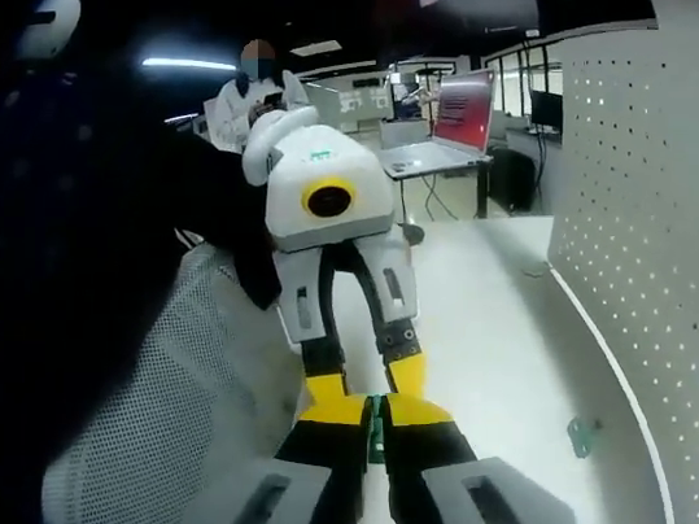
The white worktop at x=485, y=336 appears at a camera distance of 30.0cm.
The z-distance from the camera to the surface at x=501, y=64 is 386.0cm.
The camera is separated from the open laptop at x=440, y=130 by 80.7cm.
